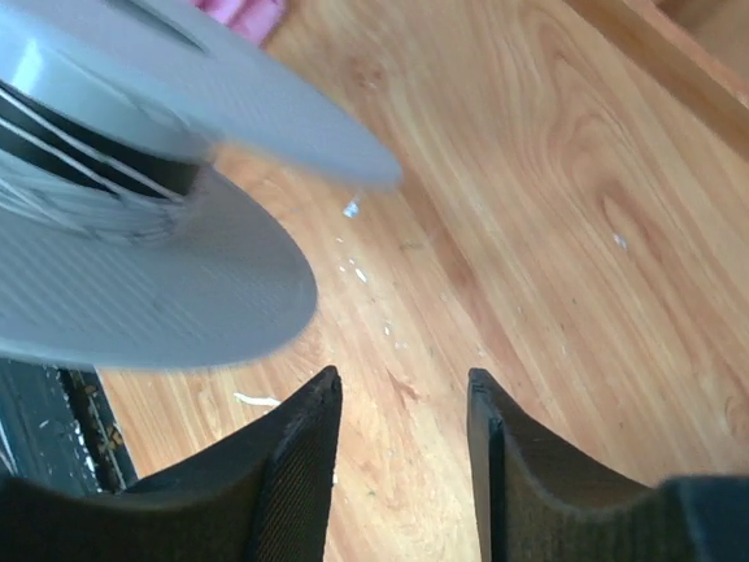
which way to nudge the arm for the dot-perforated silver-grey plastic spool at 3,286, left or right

left

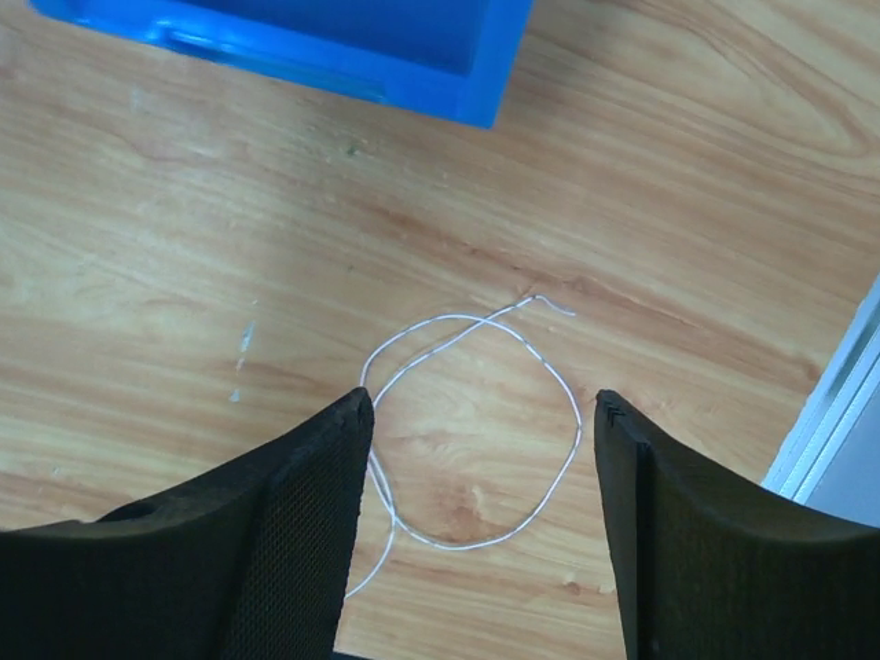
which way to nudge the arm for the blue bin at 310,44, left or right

left

